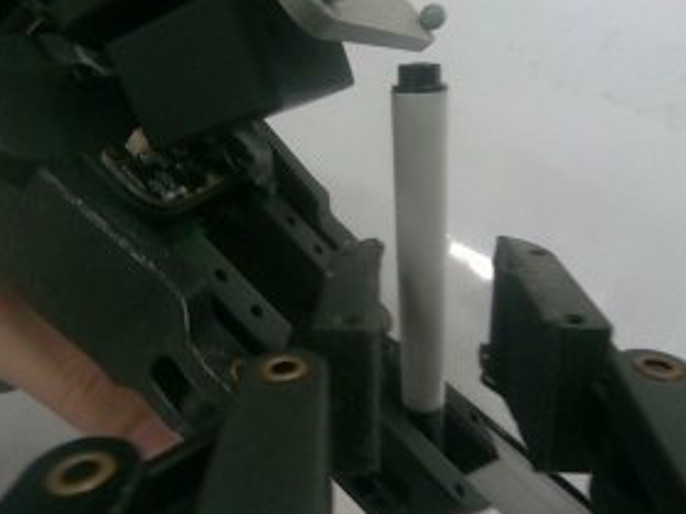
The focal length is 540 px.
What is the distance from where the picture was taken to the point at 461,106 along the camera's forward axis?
10.16 inches

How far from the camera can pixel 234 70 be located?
0.105 metres

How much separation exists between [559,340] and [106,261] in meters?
0.083

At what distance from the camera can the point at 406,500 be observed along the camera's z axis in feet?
0.391

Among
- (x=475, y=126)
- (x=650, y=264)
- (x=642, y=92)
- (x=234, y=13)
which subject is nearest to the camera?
(x=234, y=13)

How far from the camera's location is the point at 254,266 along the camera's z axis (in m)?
0.147

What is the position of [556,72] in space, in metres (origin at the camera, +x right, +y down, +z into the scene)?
(0.101, -0.087, 0.242)

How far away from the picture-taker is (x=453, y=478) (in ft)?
0.393

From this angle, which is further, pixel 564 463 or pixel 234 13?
pixel 234 13

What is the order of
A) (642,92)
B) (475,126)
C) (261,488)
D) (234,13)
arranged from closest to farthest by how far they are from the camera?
(261,488), (234,13), (642,92), (475,126)

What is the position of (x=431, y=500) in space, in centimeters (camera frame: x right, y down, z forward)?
(2.0, 5.4, 11.7)

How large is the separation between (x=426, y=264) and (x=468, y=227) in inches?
5.13

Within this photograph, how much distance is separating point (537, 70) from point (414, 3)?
0.294 ft

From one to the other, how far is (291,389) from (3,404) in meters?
0.221

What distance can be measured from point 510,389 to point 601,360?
0.93 inches

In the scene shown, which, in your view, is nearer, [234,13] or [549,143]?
[234,13]

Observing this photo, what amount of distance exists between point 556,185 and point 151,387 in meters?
0.180

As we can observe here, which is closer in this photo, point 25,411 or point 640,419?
point 640,419

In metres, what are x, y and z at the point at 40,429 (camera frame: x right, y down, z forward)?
(-0.120, 0.069, 0.225)

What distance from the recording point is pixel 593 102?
0.228 meters

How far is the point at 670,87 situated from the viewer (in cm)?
21.5

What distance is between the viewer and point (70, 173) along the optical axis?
108 mm

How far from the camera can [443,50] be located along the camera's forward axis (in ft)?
0.905
